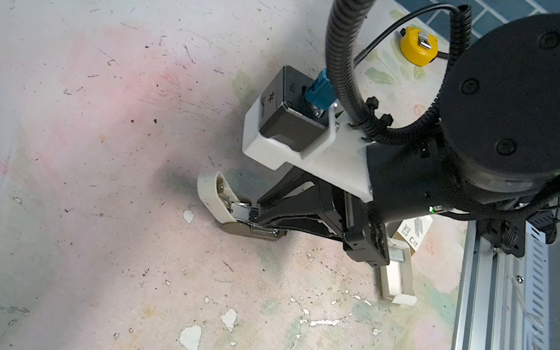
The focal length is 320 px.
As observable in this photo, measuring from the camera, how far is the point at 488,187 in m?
0.14

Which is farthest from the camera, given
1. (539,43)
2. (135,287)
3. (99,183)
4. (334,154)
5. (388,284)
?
(388,284)

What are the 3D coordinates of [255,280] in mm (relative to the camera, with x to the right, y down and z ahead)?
(-24, 92, 289)

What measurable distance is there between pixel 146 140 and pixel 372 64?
0.35m

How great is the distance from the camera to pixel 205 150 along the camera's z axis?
32.7 centimetres

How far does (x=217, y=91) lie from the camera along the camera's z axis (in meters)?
0.37

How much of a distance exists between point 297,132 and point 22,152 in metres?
0.24

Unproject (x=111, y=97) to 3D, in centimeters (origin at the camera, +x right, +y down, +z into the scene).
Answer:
(-16.9, -7.1, 31.2)

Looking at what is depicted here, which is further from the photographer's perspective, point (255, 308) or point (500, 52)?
point (255, 308)

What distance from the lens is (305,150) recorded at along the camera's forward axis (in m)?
0.18

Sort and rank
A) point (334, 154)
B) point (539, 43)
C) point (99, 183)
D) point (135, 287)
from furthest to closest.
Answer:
point (99, 183) → point (135, 287) → point (334, 154) → point (539, 43)

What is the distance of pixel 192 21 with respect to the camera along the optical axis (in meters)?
0.40

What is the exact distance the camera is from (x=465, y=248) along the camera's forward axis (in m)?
0.41

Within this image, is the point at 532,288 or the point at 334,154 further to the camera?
the point at 532,288

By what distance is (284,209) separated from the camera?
0.25 meters

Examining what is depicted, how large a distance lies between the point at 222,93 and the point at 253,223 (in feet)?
0.52

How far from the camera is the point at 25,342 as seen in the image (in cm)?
20.5

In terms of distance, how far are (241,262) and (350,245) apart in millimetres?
119

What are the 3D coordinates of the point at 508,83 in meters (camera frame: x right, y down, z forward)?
(0.080, -0.030, 0.123)

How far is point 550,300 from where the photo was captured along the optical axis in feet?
1.42

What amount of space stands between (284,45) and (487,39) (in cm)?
34.3

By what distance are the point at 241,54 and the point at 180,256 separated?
0.25m

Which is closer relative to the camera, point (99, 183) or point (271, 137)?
point (271, 137)
